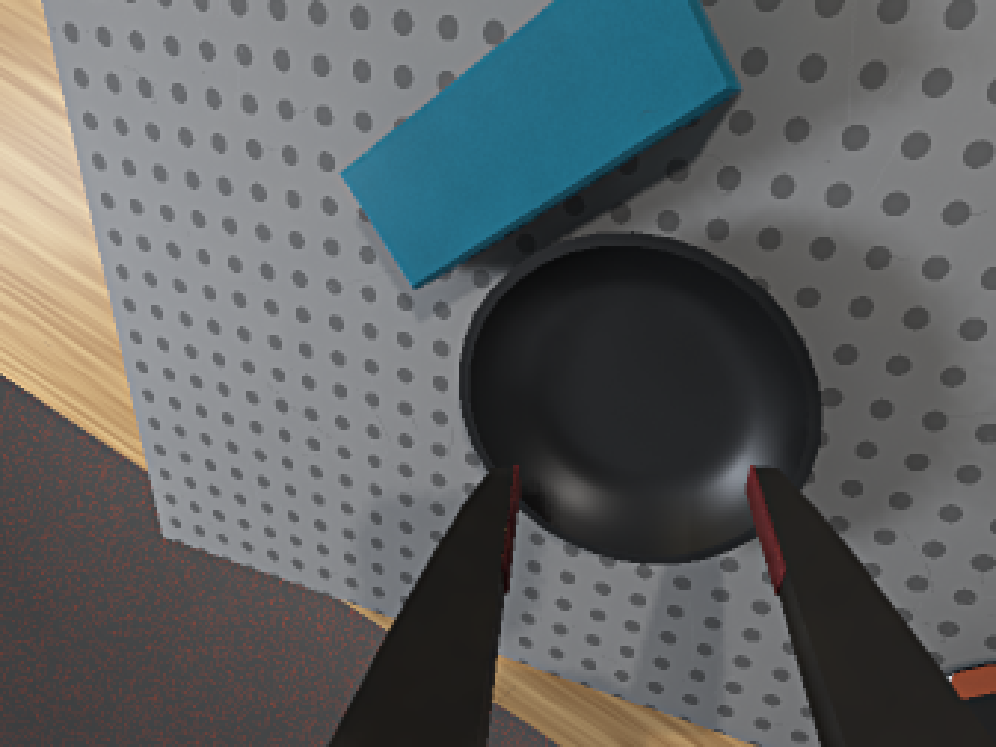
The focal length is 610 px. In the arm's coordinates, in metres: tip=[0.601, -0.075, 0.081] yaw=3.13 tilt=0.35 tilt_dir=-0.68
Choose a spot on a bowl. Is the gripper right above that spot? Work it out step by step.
Bowl: at (638, 395)
Where the gripper would land: (661, 402)
Gap right in the image ≈ -0.007 m
Gap up in the image ≈ 0.001 m
Image right, in the arm's axes = (cos(yaw), sin(yaw)) = (cos(3.13), sin(3.13)) = (-1.000, 0.012)
Image up, in the arm's axes = (-sin(yaw), cos(yaw)) = (-0.012, -1.000)
Move = gap right × image right + gap up × image up = -0.007 × (-1.000, 0.012) + 0.001 × (-0.012, -1.000) = (0.007, -0.001) m
Goal = tip + move = (0.601, -0.075) + (0.007, -0.001) = (0.608, -0.076) m
Length of the move = √(0.007² + (-0.001)²) = 0.007 m
Lined up (within 0.02 m)? 0.007 < 0.02, so yes
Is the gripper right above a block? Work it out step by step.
Block: at (546, 111)
Where the gripper would land: (661, 402)
Gap right in the image ≈ -0.025 m
Gap up in the image ≈ 0.073 m
Image right, in the arm's axes = (cos(yaw), sin(yaw)) = (cos(3.13), sin(3.13)) = (-1.000, 0.012)
Image up, in the arm's axes = (-sin(yaw), cos(yaw)) = (-0.012, -1.000)
Move = gap right × image right + gap up × image up = -0.025 × (-1.000, 0.012) + 0.073 × (-0.012, -1.000) = (0.024, -0.073) m
Goal = tip + move = (0.601, -0.075) + (0.024, -0.073) = (0.625, -0.148) m
Length of the move = √(0.024² + (-0.073)²) = 0.077 m
Lined up (within 0.02 m)? 0.077 ≥ 0.02, so no
